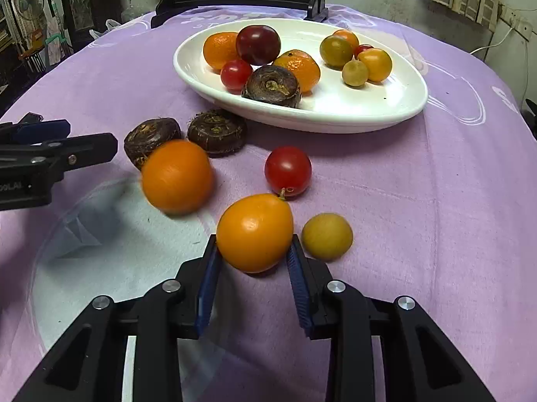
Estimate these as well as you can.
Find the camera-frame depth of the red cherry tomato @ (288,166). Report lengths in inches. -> 5.3 inches.
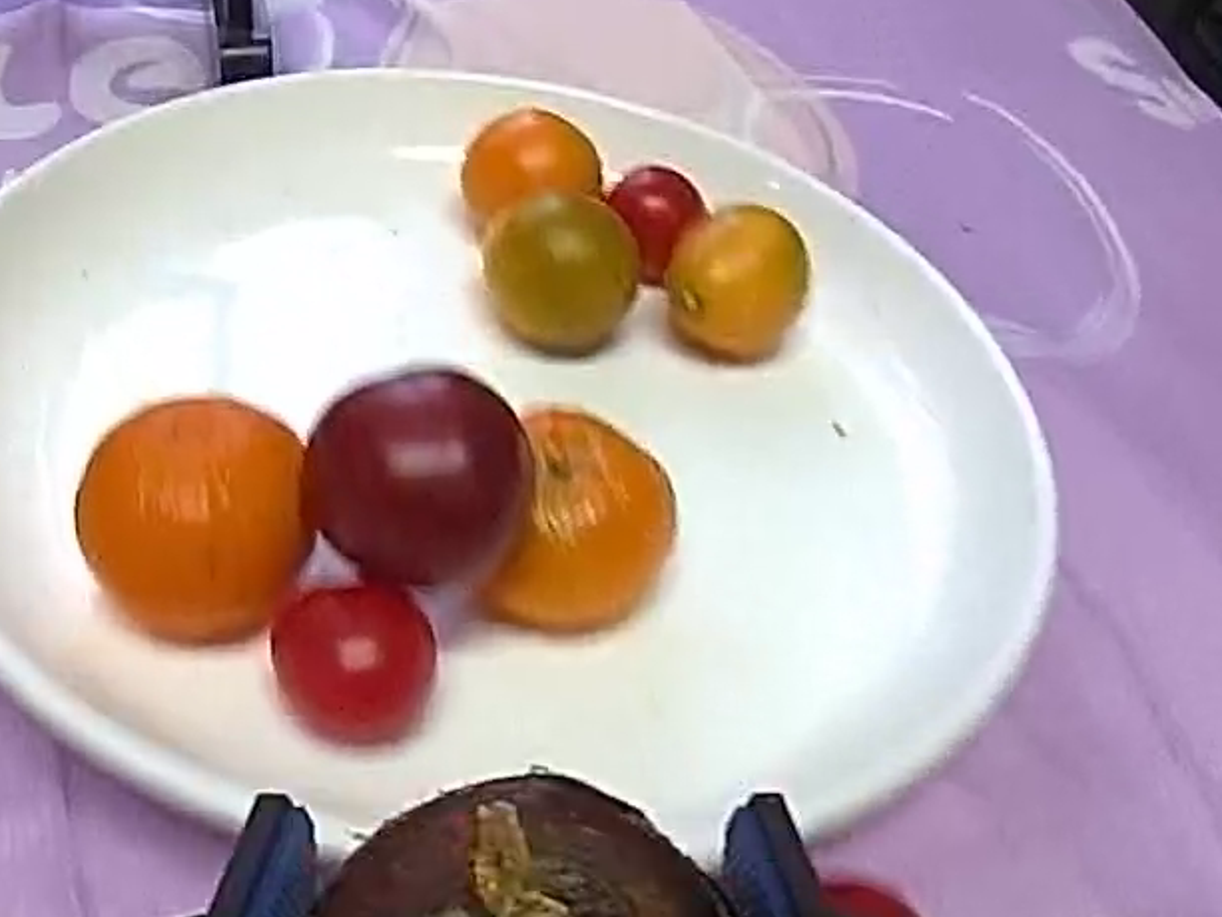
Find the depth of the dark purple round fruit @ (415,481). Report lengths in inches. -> 7.9 inches.
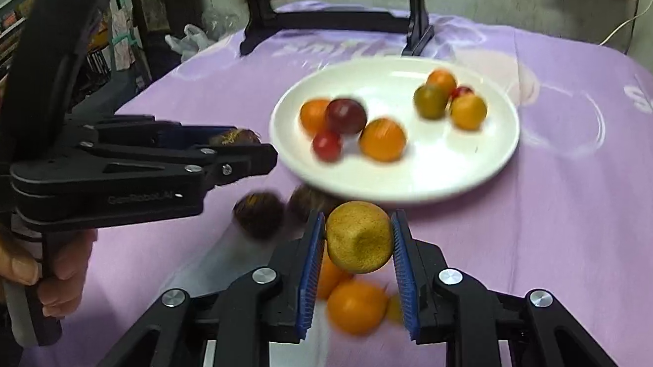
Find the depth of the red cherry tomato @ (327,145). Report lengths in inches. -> 10.8 inches.
